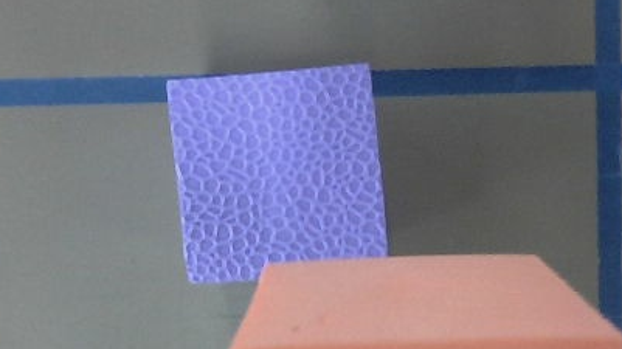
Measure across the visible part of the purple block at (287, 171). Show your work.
Actual size ≈ 5.7 cm
Edges: (178, 183), (378, 162)
Size in the image = √((378 - 178)² + (183 - 162)²) = 201 px
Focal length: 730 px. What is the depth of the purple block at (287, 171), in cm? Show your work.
Depth = focal length × actual size / size in the image = 730 × 5.7 / 201 = 20.7 cm
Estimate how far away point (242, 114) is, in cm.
20.5
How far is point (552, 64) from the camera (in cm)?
27.2
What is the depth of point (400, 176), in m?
0.272
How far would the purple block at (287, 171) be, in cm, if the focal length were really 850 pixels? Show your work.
Depth = focal length × actual size / size in the image = 850 × 5.7 / 201 = 24.1 cm
